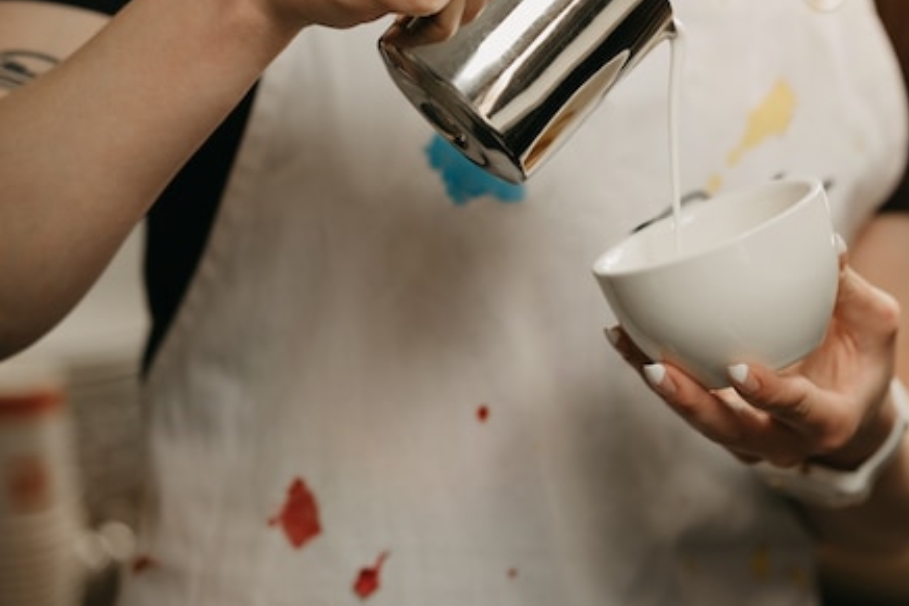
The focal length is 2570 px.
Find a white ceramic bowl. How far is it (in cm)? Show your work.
Position in the image: (729, 280)
Opposite edges: (616, 315), (843, 244)
Size in pixels = sqrt((843 - 616)^2 + (315 - 244)^2) = 238 px
Real size ≈ 9.3 cm
Depth = focal length * real size / size in pixels = 2570 * 9.3 / 238 = 100.4 cm
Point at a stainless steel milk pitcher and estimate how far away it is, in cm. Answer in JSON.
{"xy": [529, 34], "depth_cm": 100.4}
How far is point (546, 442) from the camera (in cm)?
119.0
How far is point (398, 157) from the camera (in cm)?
116.5
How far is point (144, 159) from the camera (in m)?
0.990
